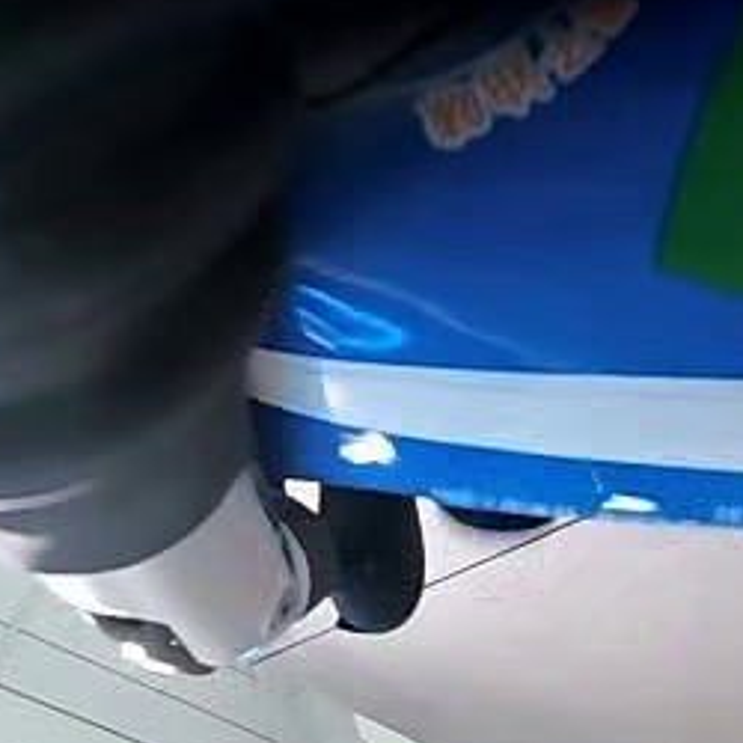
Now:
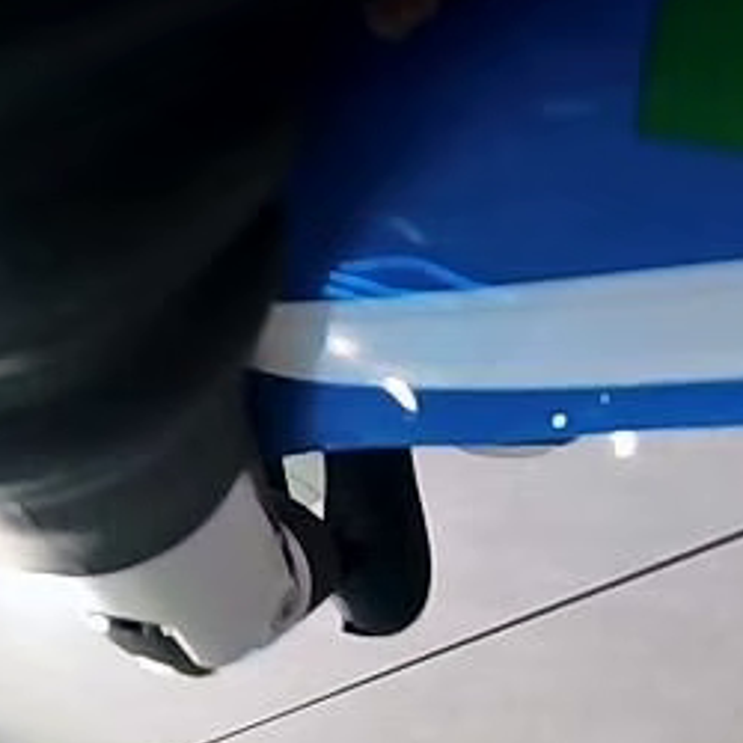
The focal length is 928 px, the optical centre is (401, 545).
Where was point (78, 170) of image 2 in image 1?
on the gripper
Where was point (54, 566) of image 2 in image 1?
on the gripper
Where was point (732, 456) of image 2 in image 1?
out of view
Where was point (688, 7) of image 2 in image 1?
on the gripper
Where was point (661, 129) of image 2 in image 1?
on the gripper
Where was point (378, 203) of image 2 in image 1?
moved
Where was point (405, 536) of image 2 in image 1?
on the gripper
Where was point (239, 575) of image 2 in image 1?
on the gripper
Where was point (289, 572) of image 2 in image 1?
on the gripper
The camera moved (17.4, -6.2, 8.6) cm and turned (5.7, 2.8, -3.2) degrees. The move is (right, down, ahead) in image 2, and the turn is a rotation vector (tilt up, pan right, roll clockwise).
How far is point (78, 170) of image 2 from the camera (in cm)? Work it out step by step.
Match in image 1: it moves with the camera, so can't triangulate
Estimated depth ≈ 5.6 cm
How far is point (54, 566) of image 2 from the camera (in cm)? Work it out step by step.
Match in image 1: it moves with the camera, so can't triangulate
Estimated depth ≈ 9.2 cm
